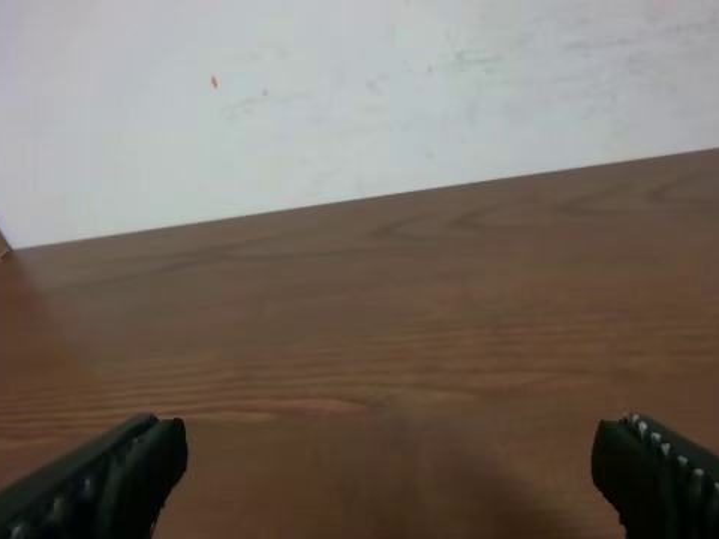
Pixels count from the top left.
How far is the spot at pixel (x=48, y=87) from me, looking through this camera in centimetres? Digits only.
Answer: 58
What is the direct line distance between the spot at pixel (x=406, y=171) and the spot at pixel (x=132, y=232) in centimetres? Digits only.
Answer: 38
How much larger is the depth of the spot at pixel (x=541, y=168) than that of the spot at pixel (x=547, y=226) in centimetres? Digits only.
Answer: 11
